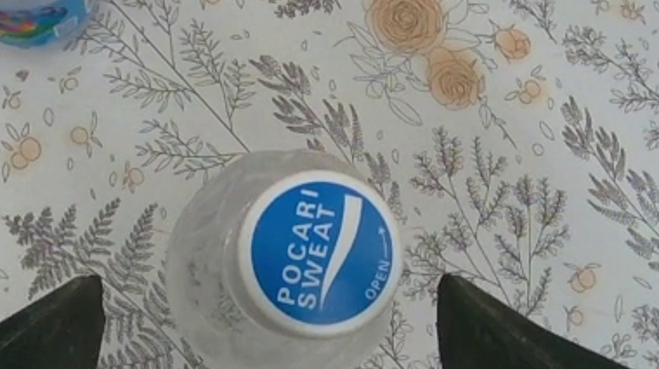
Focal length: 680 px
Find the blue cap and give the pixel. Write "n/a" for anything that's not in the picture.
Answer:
(318, 252)
